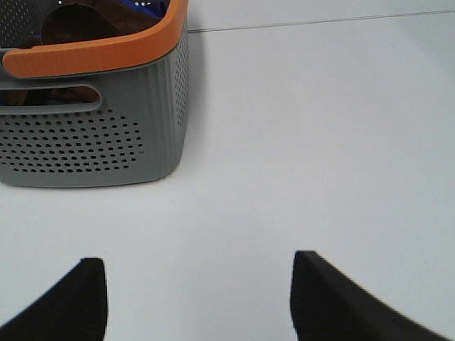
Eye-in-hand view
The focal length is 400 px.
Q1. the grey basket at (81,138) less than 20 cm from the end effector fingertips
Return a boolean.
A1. False

